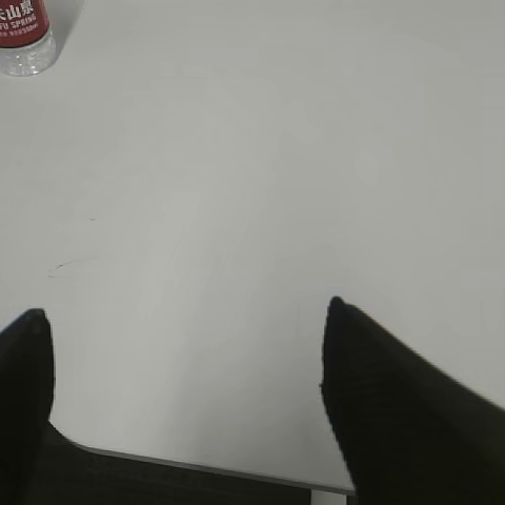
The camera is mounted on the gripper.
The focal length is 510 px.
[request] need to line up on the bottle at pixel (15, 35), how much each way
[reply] I'd say 150 millimetres left and 42 millimetres up.
